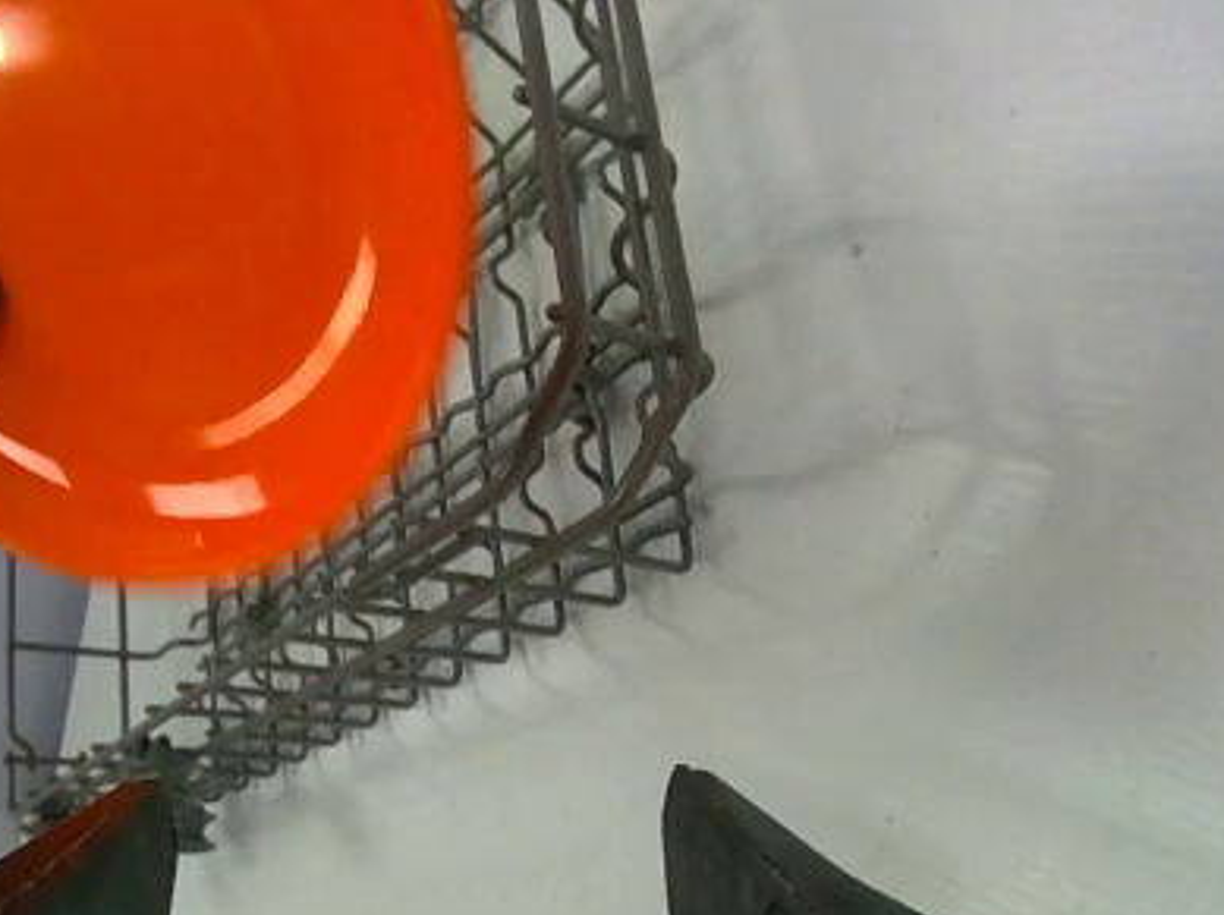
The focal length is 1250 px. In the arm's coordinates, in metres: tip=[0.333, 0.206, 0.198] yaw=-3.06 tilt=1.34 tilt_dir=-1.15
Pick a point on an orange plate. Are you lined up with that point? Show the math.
Orange plate: pixel (165, 92)
Going straight down, the gripper lands at: (1140, 867)
Offset right in the image ≈ -0.041 m
Offset up in the image ≈ 0.120 m
Image right, in the arm's axes = (cos(yaw), sin(yaw)) = (cos(-3.06), sin(-3.06)) = (-0.997, -0.082)
Image up, in the arm's axes = (-sin(yaw), cos(yaw)) = (0.082, -0.997)
Move = offset right · image right + offset up · image up = -0.041 · (-0.997, -0.082) + 0.120 · (0.082, -0.997) = (0.051, -0.116) m
Goal = tip + move = (0.333, 0.206) + (0.051, -0.116) = (0.384, 0.090) m
Length of the move = √(0.051² + (-0.116)²) = 0.127 m
Lined up (within 0.02 m)? 0.127 ≥ 0.02, so no
